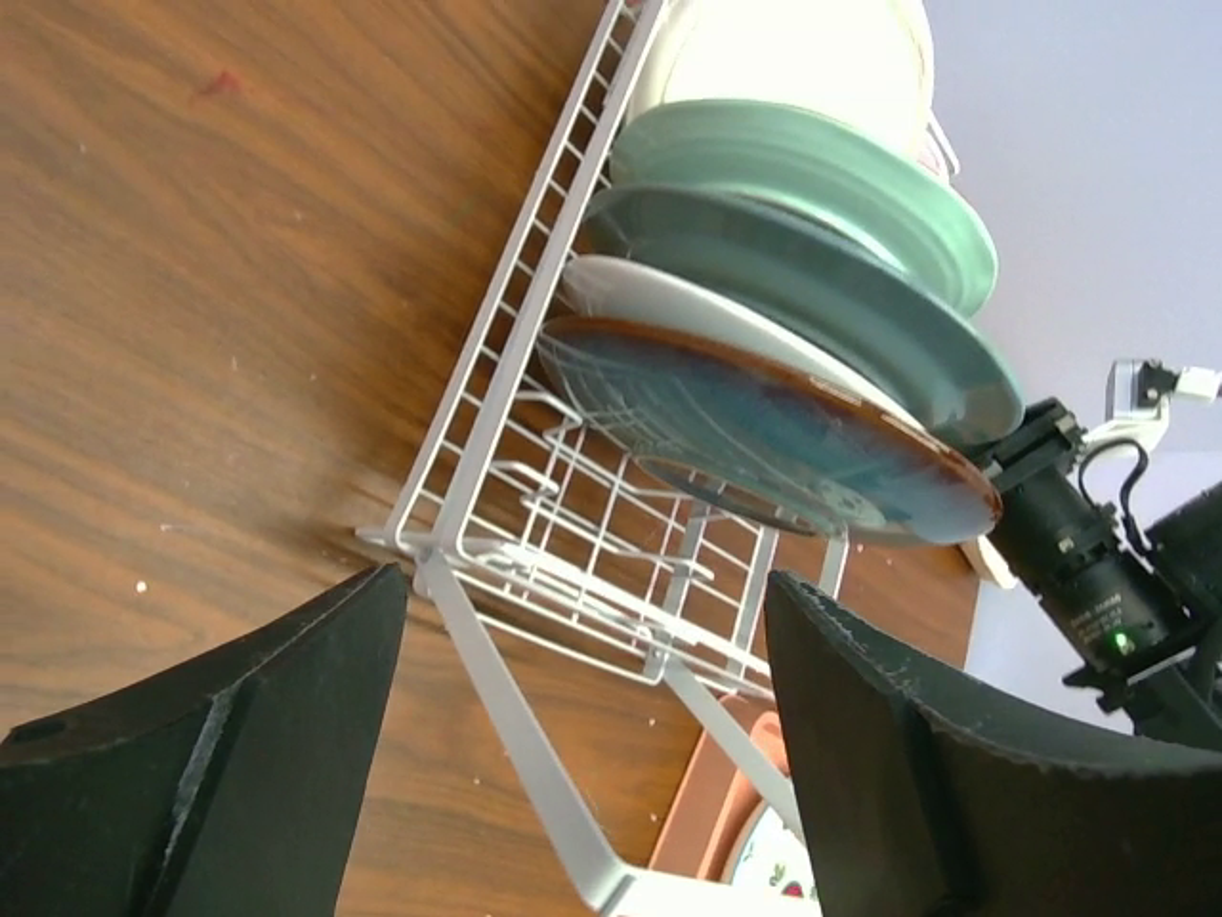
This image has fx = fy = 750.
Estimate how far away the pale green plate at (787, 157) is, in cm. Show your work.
Actual size ≈ 16.7 cm
Edge pixels: (639, 118), (995, 255)
Apparent size = √((995 − 639)² + (255 − 118)²) = 381 px
Distance = focal length × actual size ÷ apparent size = 750 × 16.7 ÷ 381 = 32.9 cm
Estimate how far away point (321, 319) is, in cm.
36.1
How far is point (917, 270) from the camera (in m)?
0.326
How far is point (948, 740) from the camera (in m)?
0.070
